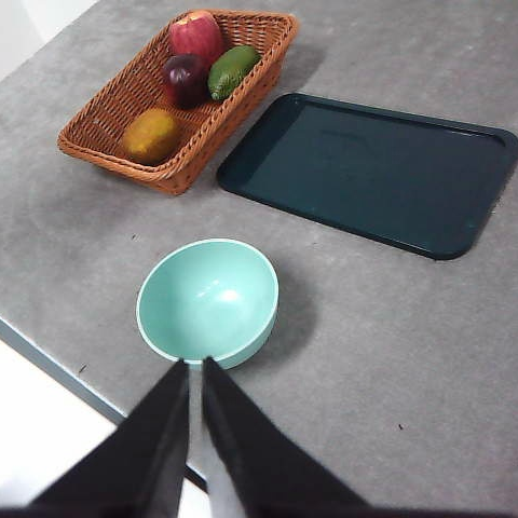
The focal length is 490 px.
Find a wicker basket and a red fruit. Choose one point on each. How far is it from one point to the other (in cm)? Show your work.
Wicker basket: pixel (90, 137), depth ≈ 61.6 cm
Red fruit: pixel (195, 35), depth ≈ 62.1 cm
Difference in the image plane ≈ 18.7 cm
Depth difference = 62.1 − 61.6 = 0.5 cm
Straight-line distance = √(difference in the image plane² + depth difference²) = √(18.7² + 0.5²) = 18.7 cm
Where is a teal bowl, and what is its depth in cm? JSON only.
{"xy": [207, 302], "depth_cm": 45.3}
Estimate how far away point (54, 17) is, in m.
1.456
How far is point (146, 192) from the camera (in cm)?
57.9
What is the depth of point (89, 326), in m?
0.484
